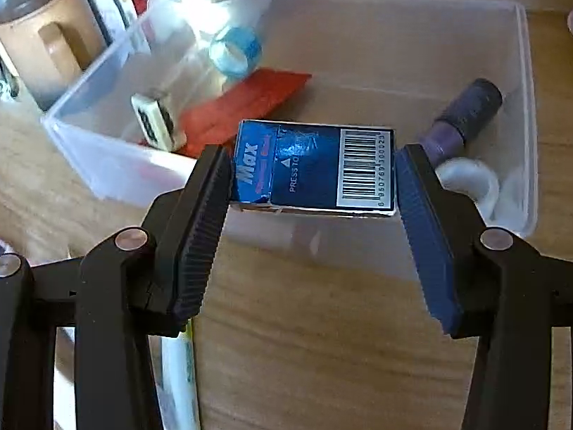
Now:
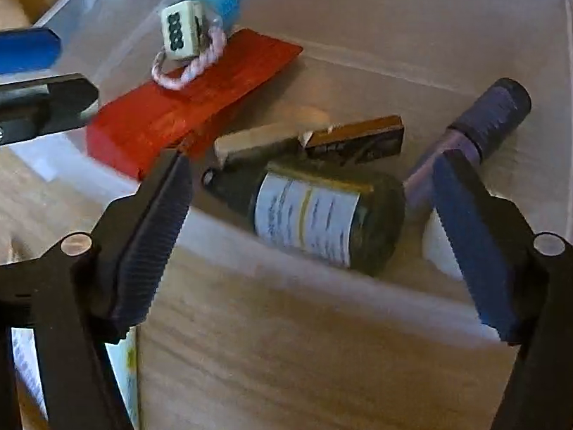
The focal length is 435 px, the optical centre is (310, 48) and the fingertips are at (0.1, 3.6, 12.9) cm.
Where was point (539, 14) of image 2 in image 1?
[496, 25]
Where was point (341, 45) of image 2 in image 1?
[343, 71]
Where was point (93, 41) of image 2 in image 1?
[134, 84]
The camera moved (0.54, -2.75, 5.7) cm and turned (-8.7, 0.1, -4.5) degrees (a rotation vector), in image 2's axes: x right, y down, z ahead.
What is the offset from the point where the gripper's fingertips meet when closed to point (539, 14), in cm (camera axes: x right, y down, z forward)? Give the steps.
Same point in image 1: (496, 25)
Lens distortion: significant, but it mostly cancels in the depth
Corrected for the turn = (496, 25) rotated by (8.7, -0.1, 4.5) degrees = (502, -27)
Disparity in y = -27 - 14 = -41 px
Pixels from centre = -27 - 48 = -75 px
Depth = (focal length * move down - pixels from centre * move ahead) / disparity = (435 * (-2.75) - (-75) * 5.7) / (-41) = (-1196.25 - (-427.5)) / (-41) = -768.75 / (-41) = 18.8 cm
Right of the camera ≈ 11.0 cm
Down from the camera ≈ -1.7 cm
Offset = (right, down, depth) - fingertips = (11.0, -1.7, 18.8) - (0.1, 3.6, 12.9) = (10.9, -5.3, 5.9) cm
Is that point where the fingertips would close? no
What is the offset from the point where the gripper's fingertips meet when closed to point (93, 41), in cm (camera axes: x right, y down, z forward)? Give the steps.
Same point in image 1: (134, 84)
Lens distortion: too large to triangulate
Depth ≈ 23.9 cm
Right of the camera ≈ -13.0 cm
Down from the camera ≈ -0.5 cm
Offset = (right, down, depth) - fingertips = (-13.0, -0.5, 23.9) - (0.1, 3.6, 12.9) = (-13.1, -4.1, 11.0) cm
Is that point where the fingertips would close? no
